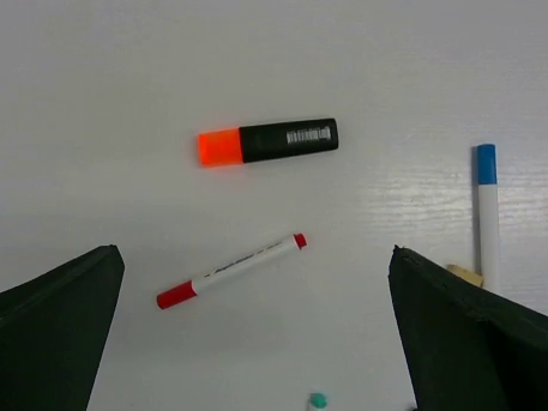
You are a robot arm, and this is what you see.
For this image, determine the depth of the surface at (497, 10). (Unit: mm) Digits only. 354
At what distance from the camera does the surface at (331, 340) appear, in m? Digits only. 0.355
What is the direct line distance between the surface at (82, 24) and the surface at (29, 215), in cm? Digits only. 15.9
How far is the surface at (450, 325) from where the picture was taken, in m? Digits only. 0.098
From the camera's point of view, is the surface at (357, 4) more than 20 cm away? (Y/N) Y
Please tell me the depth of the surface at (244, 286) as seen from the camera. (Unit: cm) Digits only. 36.0
